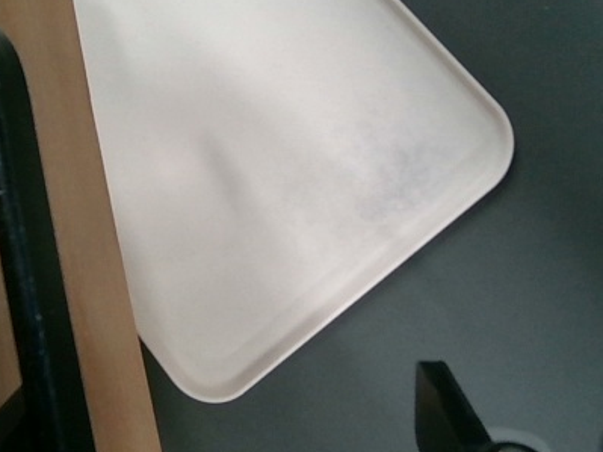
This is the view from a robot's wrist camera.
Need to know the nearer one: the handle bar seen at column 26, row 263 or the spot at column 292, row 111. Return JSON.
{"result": "handle bar seen at column 26, row 263"}

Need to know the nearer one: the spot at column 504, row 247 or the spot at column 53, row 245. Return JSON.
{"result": "spot at column 53, row 245"}

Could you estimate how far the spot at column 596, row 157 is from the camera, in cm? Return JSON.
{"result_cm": 34.1}

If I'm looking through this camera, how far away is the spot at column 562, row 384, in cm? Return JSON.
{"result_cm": 35.4}

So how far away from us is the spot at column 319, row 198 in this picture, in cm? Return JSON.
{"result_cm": 37.2}

